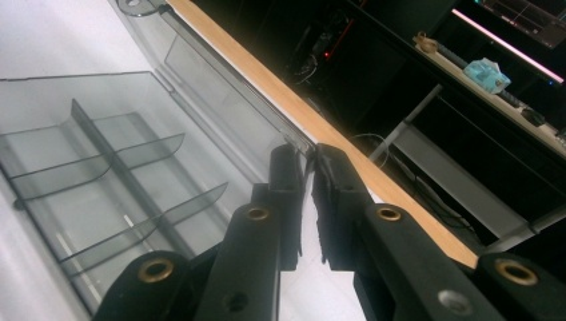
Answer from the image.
Calculate the distance from the spot at (419, 39) to the spot at (123, 95). Answer in centimeters.
=> 111.0cm.
So how far away from us is the spot at (541, 252) in this picture in centimeters?
=> 132.8cm.
In this picture, how far from the camera is the spot at (204, 230) in centimeters?
=> 21.6cm.
If I'm looking through this camera, how far away is the spot at (419, 39) in centimeters?
=> 106.4cm.
Checking: how far is the spot at (497, 76) from my camera right now in centimeters?
=> 101.7cm.
How far away does the spot at (208, 181) sit from the point where this was shot in centimeters?
=> 25.3cm.
Where along the depth axis is the spot at (123, 95), counting from the camera in centimeters?
=> 24.7cm.
